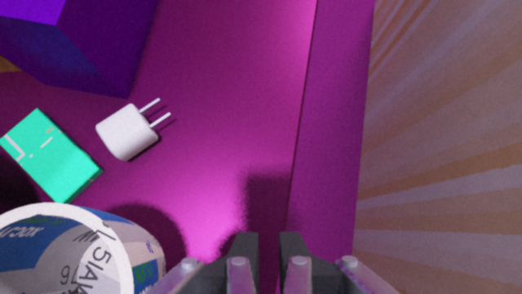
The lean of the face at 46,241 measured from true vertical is 6 degrees.
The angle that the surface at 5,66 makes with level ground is 90 degrees.
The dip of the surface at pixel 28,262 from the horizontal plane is 84 degrees.
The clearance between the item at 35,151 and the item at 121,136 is 1.5 cm.
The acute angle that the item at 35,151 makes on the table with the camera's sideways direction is 42 degrees.
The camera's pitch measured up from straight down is 15 degrees.
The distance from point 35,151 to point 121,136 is 6.2 cm.
